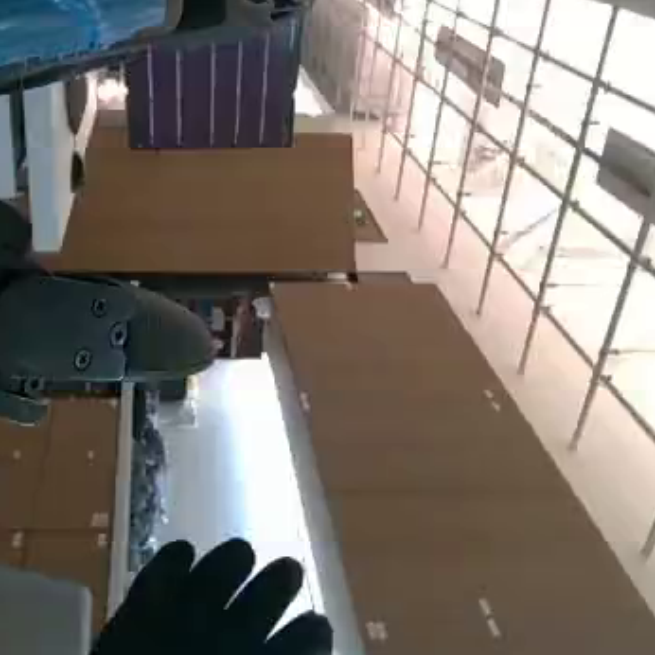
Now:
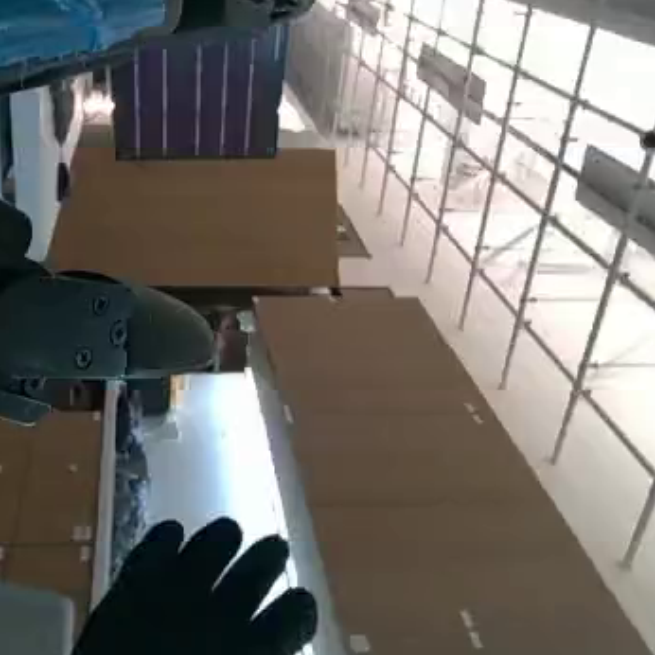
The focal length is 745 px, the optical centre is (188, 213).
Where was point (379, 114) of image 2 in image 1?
[396, 97]
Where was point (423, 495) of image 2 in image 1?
[440, 482]
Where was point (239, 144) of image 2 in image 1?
[254, 133]
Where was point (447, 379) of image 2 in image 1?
[465, 366]
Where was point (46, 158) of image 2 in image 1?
[60, 148]
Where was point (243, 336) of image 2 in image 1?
[259, 321]
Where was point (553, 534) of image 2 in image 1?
[572, 522]
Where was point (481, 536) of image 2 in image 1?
[499, 524]
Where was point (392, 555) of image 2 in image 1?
[409, 543]
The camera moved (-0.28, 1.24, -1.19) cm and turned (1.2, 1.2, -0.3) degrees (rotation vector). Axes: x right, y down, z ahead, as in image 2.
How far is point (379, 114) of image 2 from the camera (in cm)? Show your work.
Match in image 1: (396, 97)
Lens distortion: small
Corrected for the turn = (396, 97) rotated by (-1.2, -1.2, 0.3) degrees = (379, 115)
Parallax in y = 115 − 114 = 1 px, too small to triangulate
Depth ≈ 489.3 cm
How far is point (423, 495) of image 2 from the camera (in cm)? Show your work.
Match in image 1: (440, 482)
Lens distortion: small
Corrected for the turn = (440, 482) rotated by (-1.2, -1.2, 0.3) degrees = (423, 499)
Parallax in y = 499 − 495 = 4 px, too small to triangulate
Depth ≈ 238.5 cm
